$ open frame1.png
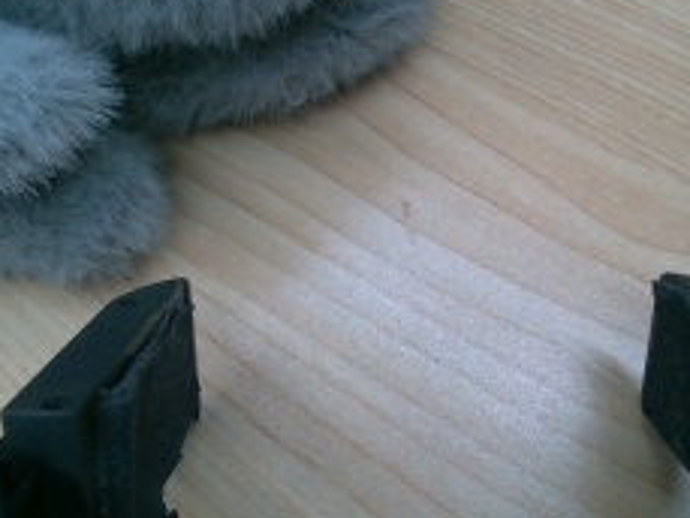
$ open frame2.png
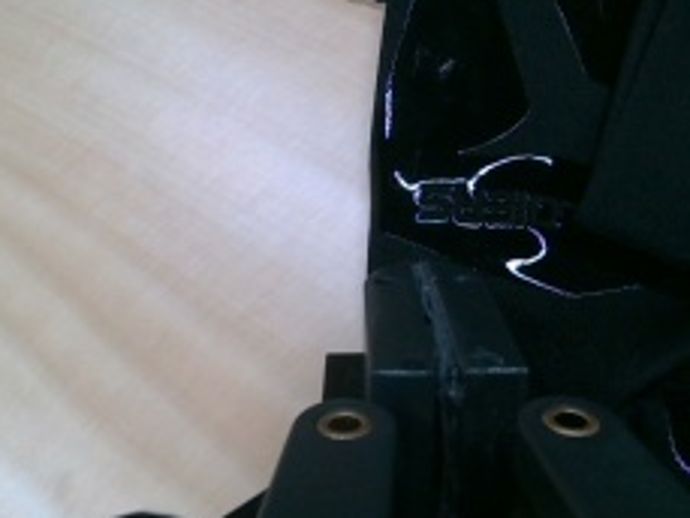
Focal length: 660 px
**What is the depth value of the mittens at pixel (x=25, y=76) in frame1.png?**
10.5 centimeters

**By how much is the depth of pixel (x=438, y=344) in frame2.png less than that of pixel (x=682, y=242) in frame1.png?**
4.0 centimeters

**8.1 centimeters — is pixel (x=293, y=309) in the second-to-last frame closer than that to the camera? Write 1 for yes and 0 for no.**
0

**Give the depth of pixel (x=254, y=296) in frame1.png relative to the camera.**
11.5 centimeters

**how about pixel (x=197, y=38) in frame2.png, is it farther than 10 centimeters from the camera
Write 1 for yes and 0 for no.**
1

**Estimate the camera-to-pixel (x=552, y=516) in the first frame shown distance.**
9.5 centimeters

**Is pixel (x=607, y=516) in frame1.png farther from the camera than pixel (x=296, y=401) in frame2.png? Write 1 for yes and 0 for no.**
0

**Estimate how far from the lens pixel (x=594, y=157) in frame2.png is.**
11.6 centimeters

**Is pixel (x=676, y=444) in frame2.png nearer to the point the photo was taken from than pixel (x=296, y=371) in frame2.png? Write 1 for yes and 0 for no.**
1

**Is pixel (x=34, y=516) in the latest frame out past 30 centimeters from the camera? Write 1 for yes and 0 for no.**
0

